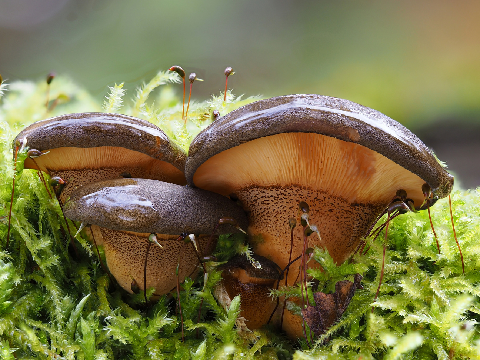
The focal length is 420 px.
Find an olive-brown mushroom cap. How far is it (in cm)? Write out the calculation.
Position in the image: (319, 124)
Edge pixels: (204, 130), (452, 177)
Span in pixels = sqrt((452 - 204)^2 + (177 - 130)^2) = 252 px
True span: about 4.2 cm
Distance from the camera = focal length * true span / span in pixels = 420 * 4.2 / 252 = 7.0 cm
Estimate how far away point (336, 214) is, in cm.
8.4
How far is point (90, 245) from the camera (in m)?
0.098
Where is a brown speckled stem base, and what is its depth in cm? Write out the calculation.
Position in the image: (321, 214)
Edge pixels: (249, 232), (372, 223)
Span in pixels = sqrt((372 - 249)^2 + (232 - 223)^2) = 123 px
True span: about 2.5 cm
Distance from the camera = focal length * true span / span in pixels = 420 * 2.5 / 123 = 8.5 cm
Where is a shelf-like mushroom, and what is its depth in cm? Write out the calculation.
Position in the image: (310, 169)
Edge pixels: (187, 163), (452, 176)
Span in pixels = sqrt((452 - 187)^2 + (176 - 163)^2) = 265 px
True span: about 4.9 cm
Distance from the camera = focal length * true span / span in pixels = 420 * 4.9 / 265 = 7.8 cm
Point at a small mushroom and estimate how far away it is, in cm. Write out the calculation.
Position in the image: (147, 218)
Edge pixels: (65, 215), (245, 227)
Span in pixels = sqrt((245 - 65)^2 + (227 - 215)^2) = 180 px
True span: about 3.5 cm
Distance from the camera = focal length * true span / span in pixels = 420 * 3.5 / 180 = 8.2 cm
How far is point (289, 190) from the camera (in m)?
0.083
